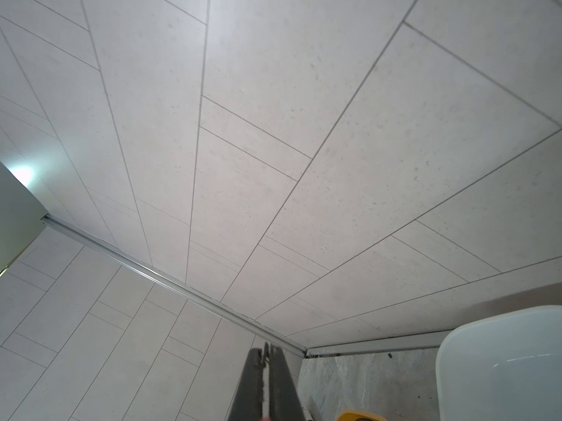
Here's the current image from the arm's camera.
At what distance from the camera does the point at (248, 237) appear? About 42.5 cm
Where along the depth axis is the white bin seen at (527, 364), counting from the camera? About 27.2 cm
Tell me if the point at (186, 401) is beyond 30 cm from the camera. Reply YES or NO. YES
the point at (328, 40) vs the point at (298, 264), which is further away The point at (298, 264)
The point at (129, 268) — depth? About 75.0 cm
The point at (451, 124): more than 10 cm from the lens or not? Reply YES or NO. YES
